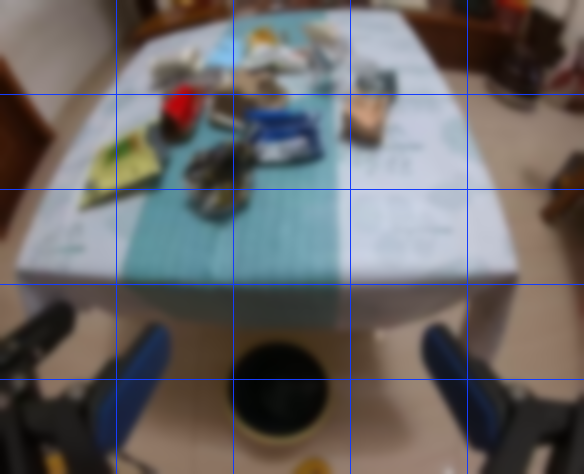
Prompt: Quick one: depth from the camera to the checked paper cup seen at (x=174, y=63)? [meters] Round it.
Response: 0.43 metres

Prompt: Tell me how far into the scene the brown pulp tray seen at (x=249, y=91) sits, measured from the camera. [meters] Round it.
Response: 0.35 metres

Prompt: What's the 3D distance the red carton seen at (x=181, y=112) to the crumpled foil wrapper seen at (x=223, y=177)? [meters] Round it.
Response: 0.15 metres

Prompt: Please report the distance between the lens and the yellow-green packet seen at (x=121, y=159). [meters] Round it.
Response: 0.34 metres

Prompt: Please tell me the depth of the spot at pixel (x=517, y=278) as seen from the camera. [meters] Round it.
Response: 0.24 metres

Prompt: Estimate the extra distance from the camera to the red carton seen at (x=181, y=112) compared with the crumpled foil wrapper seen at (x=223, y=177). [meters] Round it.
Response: 0.07 metres

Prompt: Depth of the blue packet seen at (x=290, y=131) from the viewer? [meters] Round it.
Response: 0.34 metres

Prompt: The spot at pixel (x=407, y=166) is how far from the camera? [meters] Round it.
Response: 0.32 metres

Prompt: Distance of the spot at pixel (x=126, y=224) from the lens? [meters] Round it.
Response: 0.32 metres

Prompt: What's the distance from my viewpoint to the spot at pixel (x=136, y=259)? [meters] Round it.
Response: 0.30 metres

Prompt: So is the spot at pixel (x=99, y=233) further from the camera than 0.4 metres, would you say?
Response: No

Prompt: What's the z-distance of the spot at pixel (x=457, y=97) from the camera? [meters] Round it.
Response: 1.34 metres

